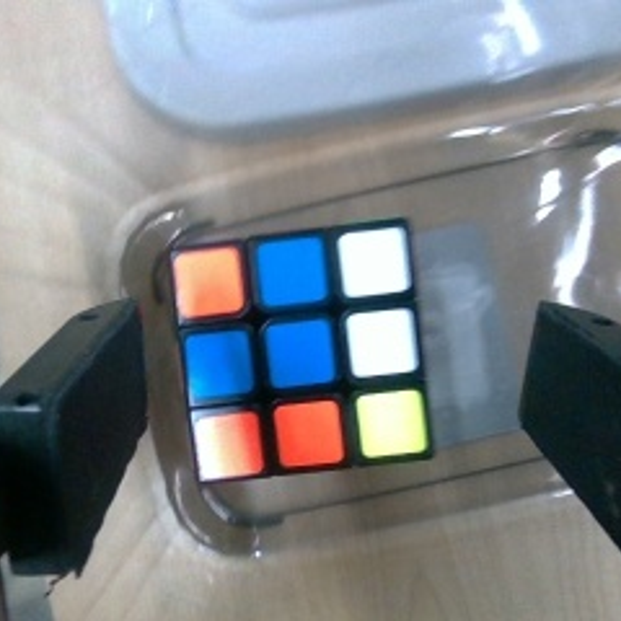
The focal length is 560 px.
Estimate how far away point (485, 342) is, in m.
0.188
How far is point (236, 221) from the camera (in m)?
0.189
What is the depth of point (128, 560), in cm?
19.2
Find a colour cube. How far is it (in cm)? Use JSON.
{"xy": [296, 301], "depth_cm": 13.1}
